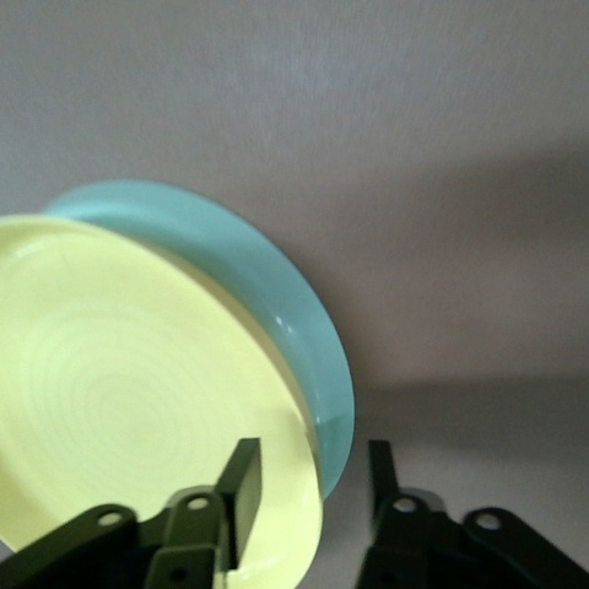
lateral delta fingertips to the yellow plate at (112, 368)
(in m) The horizontal offset in the image from the tool tip to the yellow plate at (112, 368) is 0.090 m to the left.
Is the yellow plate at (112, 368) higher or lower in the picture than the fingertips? In the picture, the yellow plate at (112, 368) appears higher than the fingertips.
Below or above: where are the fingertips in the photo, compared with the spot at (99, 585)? In the photo, the fingertips are above the spot at (99, 585).
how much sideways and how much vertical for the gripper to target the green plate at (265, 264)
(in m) In the wrist camera view, aligning the jaws with the green plate at (265, 264) takes a move of 0.020 m to the left and 0.069 m up.
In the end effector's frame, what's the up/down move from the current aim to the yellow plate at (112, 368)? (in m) In the end effector frame, the vertical misalignment between the approach axis and the yellow plate at (112, 368) is 0.024 m up.
